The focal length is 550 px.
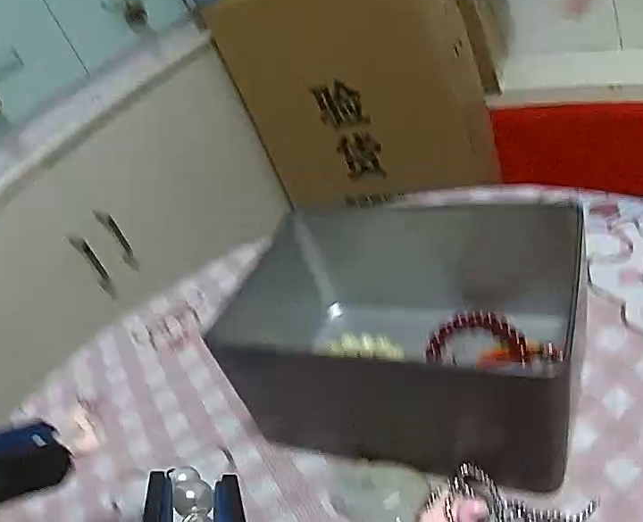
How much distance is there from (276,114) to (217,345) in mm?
1002

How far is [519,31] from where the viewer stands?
57.93 inches

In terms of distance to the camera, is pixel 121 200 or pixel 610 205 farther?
pixel 121 200

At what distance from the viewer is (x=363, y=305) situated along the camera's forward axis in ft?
0.991

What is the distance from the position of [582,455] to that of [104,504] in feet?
0.747

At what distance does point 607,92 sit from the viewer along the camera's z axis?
1198mm

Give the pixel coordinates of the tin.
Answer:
(413,406)

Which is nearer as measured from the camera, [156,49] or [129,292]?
[129,292]

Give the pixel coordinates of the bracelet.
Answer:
(476,338)

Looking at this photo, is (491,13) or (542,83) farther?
(491,13)

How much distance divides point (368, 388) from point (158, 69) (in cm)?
96.7

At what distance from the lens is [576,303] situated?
0.557ft

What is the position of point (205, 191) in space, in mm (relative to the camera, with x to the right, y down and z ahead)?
(-226, -142, 1087)

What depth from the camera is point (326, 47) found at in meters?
1.006

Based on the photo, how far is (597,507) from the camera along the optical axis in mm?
173

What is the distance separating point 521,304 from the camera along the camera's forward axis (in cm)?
25.6

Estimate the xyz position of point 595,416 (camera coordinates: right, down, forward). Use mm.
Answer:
(118, 58, 205)

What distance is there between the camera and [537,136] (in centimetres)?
129.3

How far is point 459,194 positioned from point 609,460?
0.722 feet
